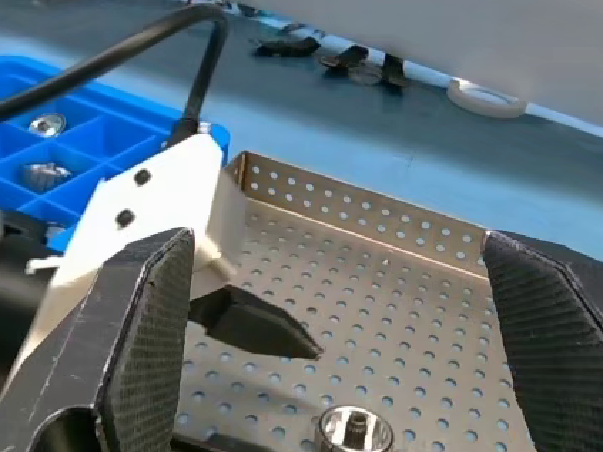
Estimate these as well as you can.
Query: Could you estimate how far the surface at 416,415 is from the camera?
[A] 15.8 centimetres
[B] 31.4 centimetres
Result: [B] 31.4 centimetres
Query: Work out how far the surface at 20,183 is from the camera's viewpoint.
[A] 17.4 centimetres
[B] 37.9 centimetres
[C] 8.0 centimetres
[D] 82.6 centimetres
Result: [B] 37.9 centimetres
Query: Range to the surface at 508,274?
[A] 10.0 centimetres
[B] 6.8 centimetres
Result: [A] 10.0 centimetres
Query: Which object, the surface at 133,213 or the surface at 335,116, has more distance to the camera?
[A] the surface at 133,213
[B] the surface at 335,116
Result: [B] the surface at 335,116
Query: Estimate how far from the lens the surface at 53,347 is.
[A] 3.8 centimetres
[B] 2.2 centimetres
[C] 11.7 centimetres
[D] 6.7 centimetres
Result: [D] 6.7 centimetres
Query: Tell me the distance from the camera to the surface at 160,412.
[A] 4.6 centimetres
[B] 2.7 centimetres
[C] 8.0 centimetres
[D] 1.6 centimetres
Result: [C] 8.0 centimetres
